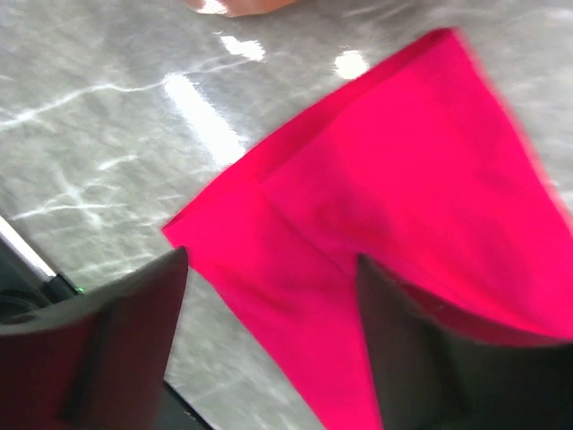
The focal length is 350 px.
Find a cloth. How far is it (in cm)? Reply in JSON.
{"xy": [408, 170], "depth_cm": 20.2}
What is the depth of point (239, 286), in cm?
23.2
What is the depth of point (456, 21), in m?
0.18
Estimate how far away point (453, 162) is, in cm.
19.9
